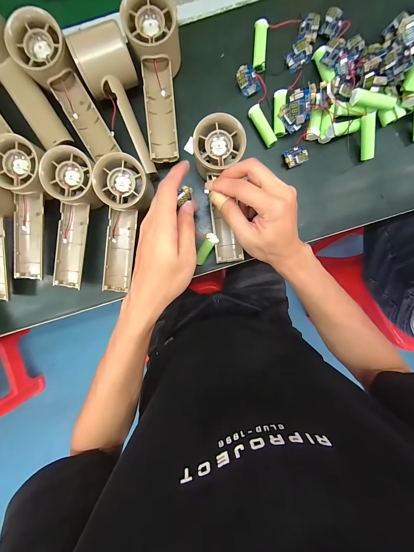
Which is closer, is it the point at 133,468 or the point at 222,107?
the point at 133,468

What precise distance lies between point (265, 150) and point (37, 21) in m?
0.276

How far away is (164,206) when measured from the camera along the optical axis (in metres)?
0.210

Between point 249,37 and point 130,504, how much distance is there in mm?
503

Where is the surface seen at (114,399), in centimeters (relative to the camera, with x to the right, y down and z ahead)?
(-10.9, 14.5, 26.3)

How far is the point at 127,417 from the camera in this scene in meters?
0.285

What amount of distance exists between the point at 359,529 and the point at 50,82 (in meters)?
0.486

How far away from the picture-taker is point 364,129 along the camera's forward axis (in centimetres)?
27.5

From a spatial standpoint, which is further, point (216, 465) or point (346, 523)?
point (216, 465)

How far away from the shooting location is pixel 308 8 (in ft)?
0.904

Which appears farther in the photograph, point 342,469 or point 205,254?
point 205,254

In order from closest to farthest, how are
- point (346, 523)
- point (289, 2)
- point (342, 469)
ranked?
point (346, 523) → point (342, 469) → point (289, 2)

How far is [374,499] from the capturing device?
167 mm

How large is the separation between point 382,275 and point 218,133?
0.530 metres

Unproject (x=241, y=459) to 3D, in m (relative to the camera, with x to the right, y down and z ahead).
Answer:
(0.032, 0.166, 0.202)

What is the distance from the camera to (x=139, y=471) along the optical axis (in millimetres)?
208

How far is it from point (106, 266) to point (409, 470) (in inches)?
13.76

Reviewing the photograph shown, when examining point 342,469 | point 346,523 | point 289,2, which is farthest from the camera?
point 289,2

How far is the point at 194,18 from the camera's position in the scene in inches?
11.00

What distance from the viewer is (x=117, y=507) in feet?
0.603

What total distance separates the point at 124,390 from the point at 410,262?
0.591 meters

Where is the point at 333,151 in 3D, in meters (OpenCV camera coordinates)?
(0.171, -0.168, 0.303)

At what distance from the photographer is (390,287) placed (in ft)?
1.724
